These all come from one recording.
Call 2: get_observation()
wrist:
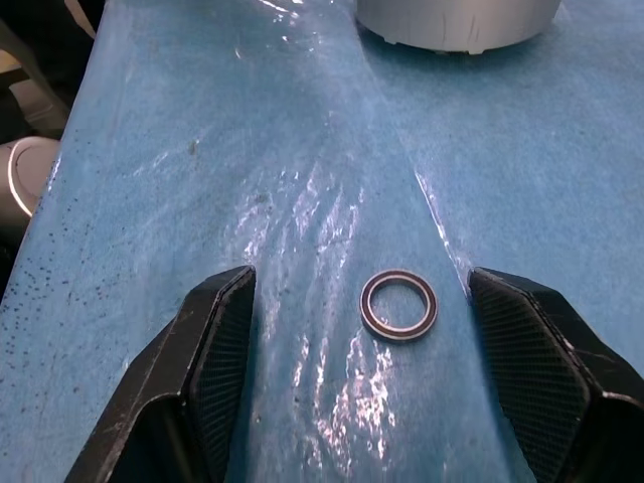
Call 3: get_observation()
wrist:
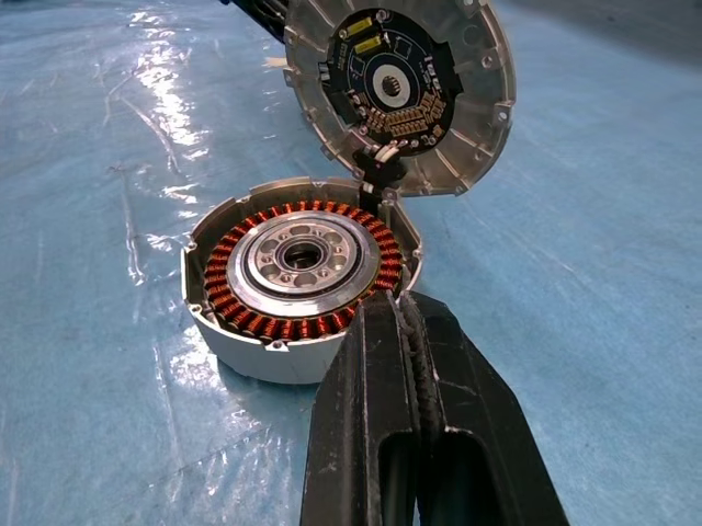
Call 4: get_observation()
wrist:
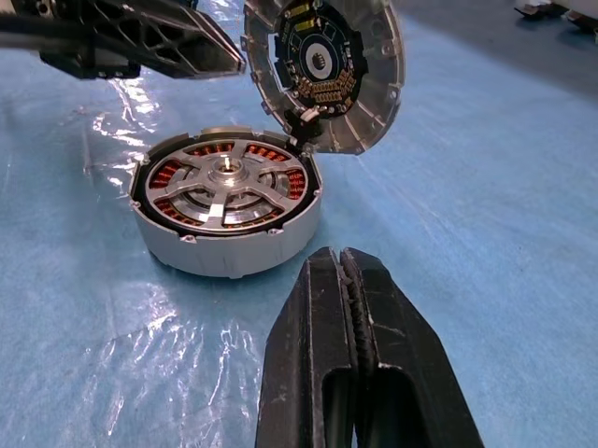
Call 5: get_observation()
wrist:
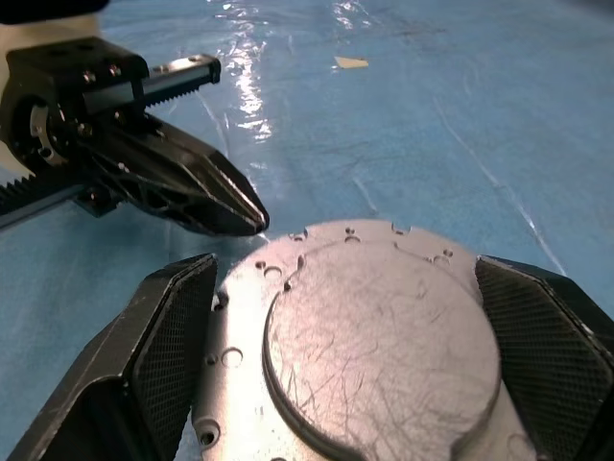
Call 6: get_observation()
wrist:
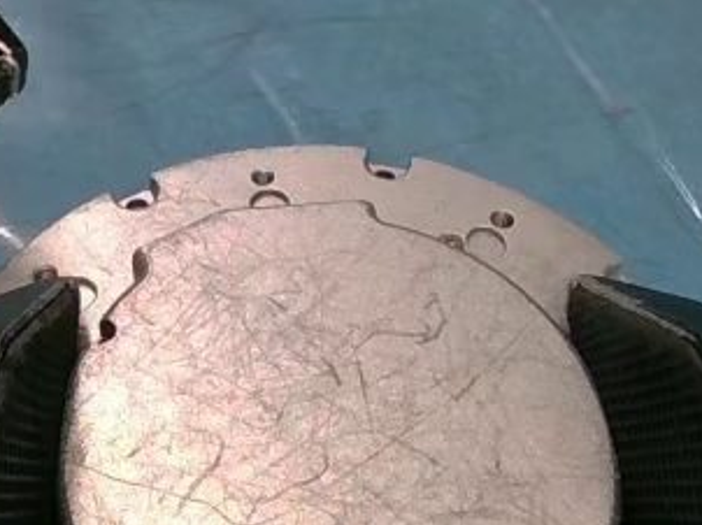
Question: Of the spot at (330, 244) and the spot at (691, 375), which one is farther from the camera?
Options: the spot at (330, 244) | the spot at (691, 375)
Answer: the spot at (330, 244)

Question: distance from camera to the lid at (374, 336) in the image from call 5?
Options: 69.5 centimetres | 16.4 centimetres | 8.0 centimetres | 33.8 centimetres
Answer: 8.0 centimetres

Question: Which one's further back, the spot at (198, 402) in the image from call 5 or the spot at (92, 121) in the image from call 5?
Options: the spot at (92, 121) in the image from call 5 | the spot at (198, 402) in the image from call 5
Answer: the spot at (92, 121) in the image from call 5

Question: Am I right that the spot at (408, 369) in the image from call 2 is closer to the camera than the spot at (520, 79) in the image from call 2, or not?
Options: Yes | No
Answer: Yes

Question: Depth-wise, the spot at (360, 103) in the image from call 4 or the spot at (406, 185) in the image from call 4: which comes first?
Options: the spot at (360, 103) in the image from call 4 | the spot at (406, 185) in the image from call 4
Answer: the spot at (360, 103) in the image from call 4

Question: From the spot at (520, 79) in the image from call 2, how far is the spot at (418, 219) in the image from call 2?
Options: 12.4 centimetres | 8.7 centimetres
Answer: 8.7 centimetres

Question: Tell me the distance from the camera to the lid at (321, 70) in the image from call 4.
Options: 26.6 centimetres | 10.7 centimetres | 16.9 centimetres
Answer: 16.9 centimetres

